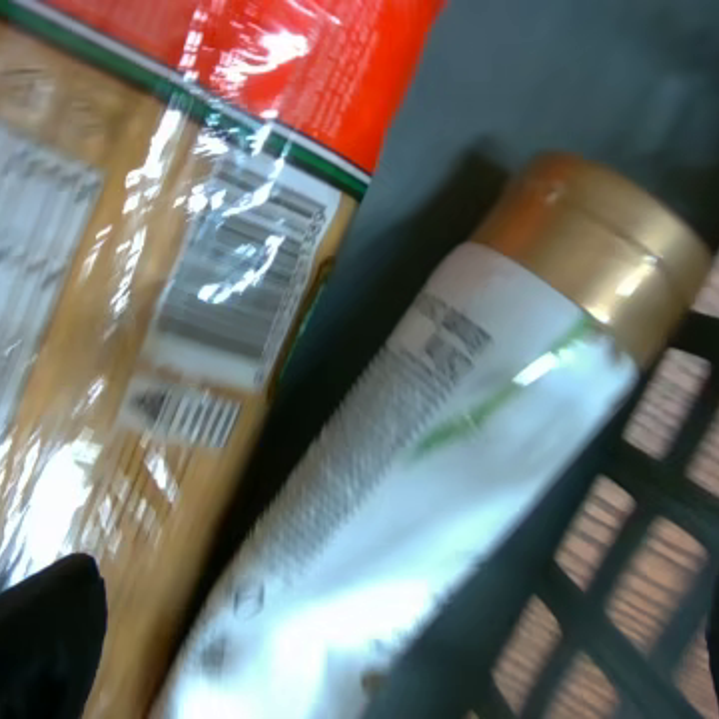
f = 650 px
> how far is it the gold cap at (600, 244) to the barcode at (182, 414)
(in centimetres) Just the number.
8.9
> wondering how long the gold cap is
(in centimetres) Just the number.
4.6
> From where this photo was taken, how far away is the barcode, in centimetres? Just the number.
12.9
